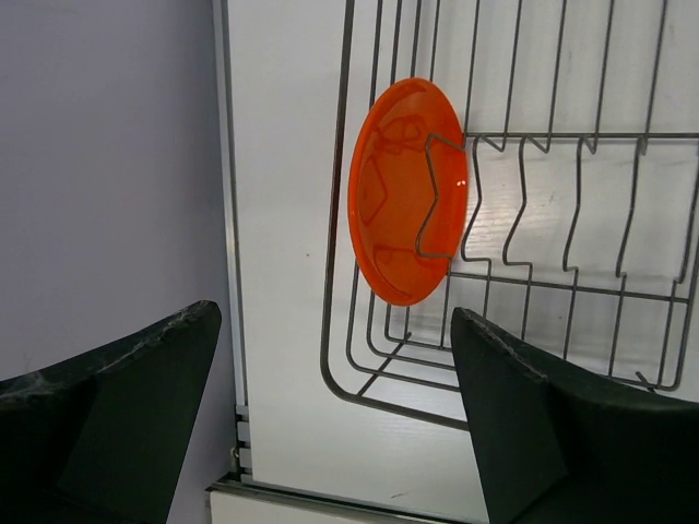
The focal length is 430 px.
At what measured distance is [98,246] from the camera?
34.3 centimetres

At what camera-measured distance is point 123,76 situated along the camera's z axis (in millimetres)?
366

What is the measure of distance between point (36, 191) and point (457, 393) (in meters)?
0.358

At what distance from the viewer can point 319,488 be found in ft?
1.375

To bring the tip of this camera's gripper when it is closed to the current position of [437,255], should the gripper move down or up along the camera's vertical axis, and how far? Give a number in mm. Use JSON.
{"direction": "up", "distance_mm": 24}

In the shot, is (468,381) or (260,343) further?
(260,343)

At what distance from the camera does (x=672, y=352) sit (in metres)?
0.307

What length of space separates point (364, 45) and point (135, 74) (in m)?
0.203

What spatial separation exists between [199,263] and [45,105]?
0.610 ft

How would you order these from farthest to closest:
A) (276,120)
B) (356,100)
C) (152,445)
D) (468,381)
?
(276,120) → (356,100) → (468,381) → (152,445)

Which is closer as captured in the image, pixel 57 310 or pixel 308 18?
pixel 57 310

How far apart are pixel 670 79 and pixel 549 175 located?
0.099 m

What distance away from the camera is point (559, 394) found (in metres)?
0.073

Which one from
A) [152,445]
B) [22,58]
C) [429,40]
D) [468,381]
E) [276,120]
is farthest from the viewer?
[276,120]

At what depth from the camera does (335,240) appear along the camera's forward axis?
0.395 meters

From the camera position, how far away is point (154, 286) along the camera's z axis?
1.287 ft

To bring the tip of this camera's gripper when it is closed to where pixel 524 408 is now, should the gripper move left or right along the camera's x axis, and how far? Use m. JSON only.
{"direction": "right", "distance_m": 0.041}

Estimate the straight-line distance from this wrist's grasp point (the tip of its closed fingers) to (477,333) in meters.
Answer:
0.052

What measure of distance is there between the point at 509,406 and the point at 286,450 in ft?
1.254

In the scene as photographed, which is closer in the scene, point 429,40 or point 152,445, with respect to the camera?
point 152,445

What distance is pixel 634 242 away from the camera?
312 mm

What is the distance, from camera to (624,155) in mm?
311

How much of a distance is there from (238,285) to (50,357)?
177mm

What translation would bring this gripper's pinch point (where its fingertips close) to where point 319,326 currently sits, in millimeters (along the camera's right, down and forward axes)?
(-22, 41, 258)

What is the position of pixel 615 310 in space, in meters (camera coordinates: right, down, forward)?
(0.199, 0.033, 0.319)

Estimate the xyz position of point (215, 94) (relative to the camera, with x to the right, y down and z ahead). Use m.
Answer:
(-0.139, -0.179, 0.445)

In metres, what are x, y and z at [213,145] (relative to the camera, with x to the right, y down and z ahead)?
(-0.144, -0.127, 0.452)
